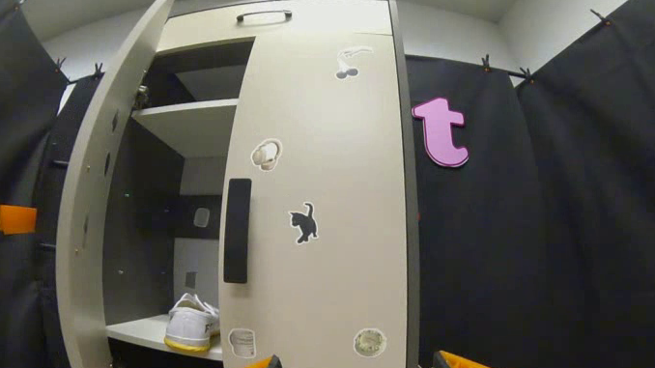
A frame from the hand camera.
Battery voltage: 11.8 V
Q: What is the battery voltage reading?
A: The battery voltage is 11.8 V.
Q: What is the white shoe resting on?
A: The cabinet's lower shelf
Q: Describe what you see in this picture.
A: A tall, pale cabinet with stickers on its front stands partly open against black curtains, with a white shoe inside and a pink letter t hanging to the right.
Q: From this vantage point, how far off is the dark vertical handle near (237, 232)?
A: 36.3 centimeters
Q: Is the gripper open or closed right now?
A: The gripper looks open.
Q: Which is nearer in depth, the shoe cabinet near (314, 20) or pixel (323, 158)?
A: Pixel (323, 158)
